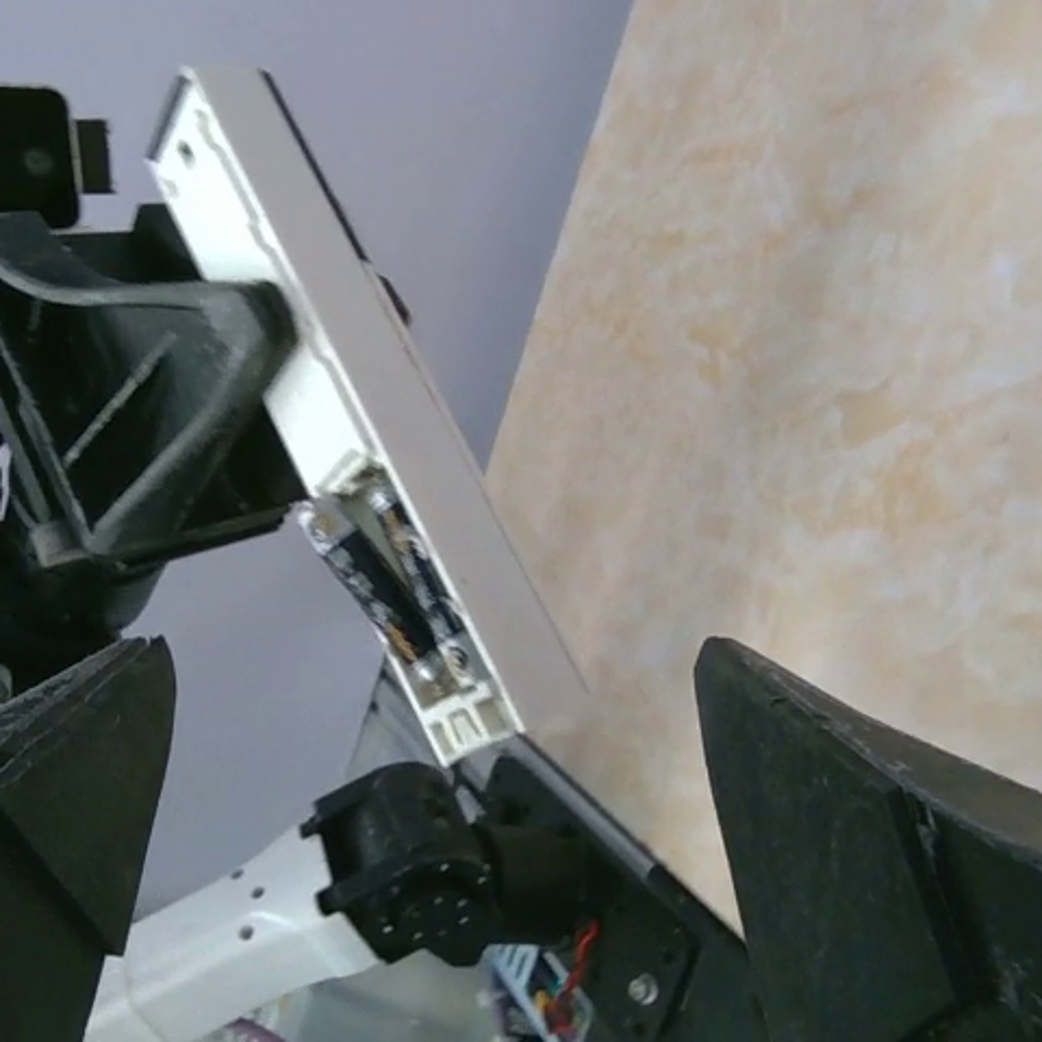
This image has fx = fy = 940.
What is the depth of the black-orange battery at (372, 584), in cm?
18.7
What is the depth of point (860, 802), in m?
0.089
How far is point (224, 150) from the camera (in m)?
0.189
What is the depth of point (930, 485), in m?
0.390
